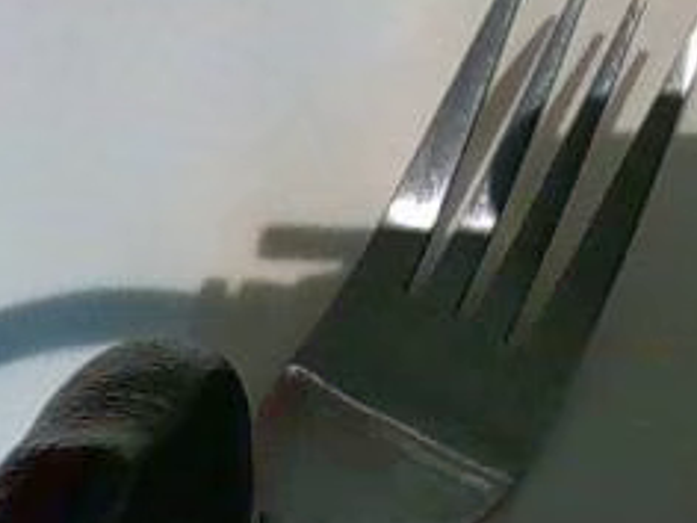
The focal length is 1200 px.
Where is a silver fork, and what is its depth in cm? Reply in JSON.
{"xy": [409, 412], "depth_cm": 11.8}
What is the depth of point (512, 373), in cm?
12.1
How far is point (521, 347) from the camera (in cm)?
12.3
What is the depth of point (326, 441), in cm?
11.6
